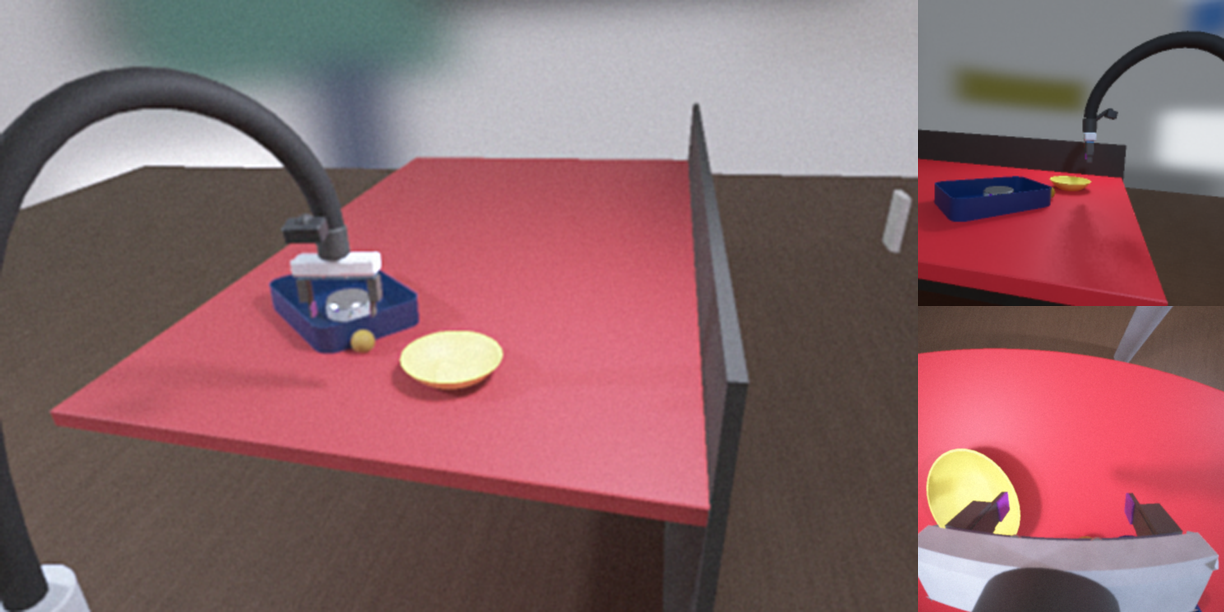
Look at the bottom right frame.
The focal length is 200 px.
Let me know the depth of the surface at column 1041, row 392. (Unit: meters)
0.262 meters
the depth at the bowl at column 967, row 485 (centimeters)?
28.8 centimeters
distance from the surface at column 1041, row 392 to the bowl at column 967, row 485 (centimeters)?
17.8 centimeters
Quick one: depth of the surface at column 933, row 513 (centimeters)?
26.8 centimeters
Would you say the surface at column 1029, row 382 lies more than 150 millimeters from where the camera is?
yes
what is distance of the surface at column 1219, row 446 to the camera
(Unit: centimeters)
25.8 centimeters
